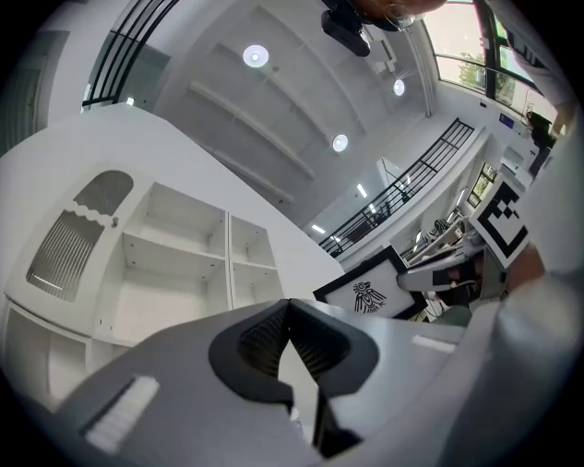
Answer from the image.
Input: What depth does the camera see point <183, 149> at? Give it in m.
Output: roughly 1.19 m
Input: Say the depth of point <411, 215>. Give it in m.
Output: roughly 3.41 m
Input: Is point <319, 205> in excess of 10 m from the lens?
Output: nope
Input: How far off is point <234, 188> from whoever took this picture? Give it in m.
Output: roughly 1.51 m
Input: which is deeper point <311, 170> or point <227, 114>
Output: point <311, 170>
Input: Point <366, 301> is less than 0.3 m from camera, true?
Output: yep
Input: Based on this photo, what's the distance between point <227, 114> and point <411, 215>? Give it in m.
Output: roughly 5.84 m
